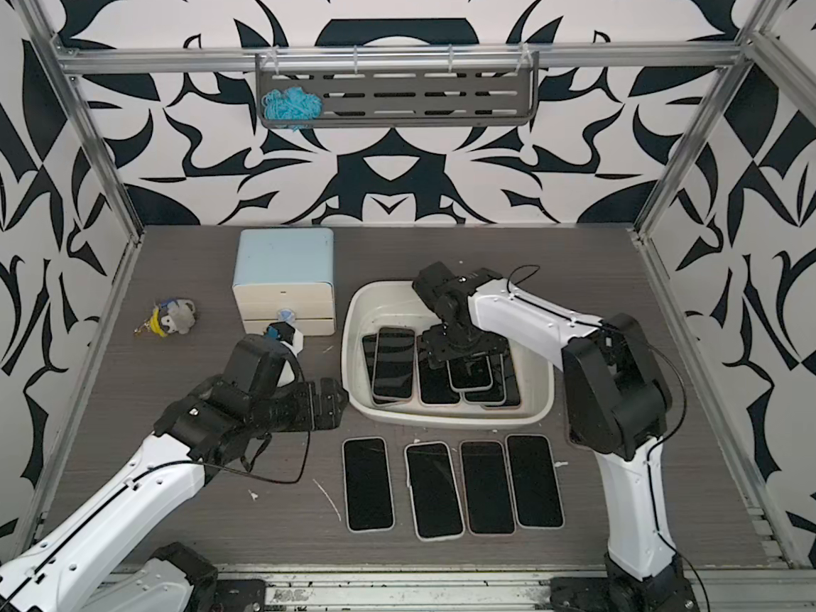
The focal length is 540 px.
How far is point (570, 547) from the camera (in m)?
0.815
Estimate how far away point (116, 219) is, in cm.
120.8
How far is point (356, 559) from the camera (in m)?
0.801
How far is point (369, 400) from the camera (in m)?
0.952
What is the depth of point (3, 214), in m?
0.831
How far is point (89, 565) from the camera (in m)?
0.437
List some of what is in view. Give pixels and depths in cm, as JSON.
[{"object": "black phone pink case", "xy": [368, 497], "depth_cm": 84.9}, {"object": "black phone white case", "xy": [484, 463], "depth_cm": 88.2}, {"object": "small plush toy keychain", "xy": [175, 317], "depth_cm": 100.9}]
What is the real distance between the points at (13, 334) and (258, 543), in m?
0.512
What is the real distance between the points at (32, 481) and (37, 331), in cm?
25.0
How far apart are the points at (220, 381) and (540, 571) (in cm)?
56.1
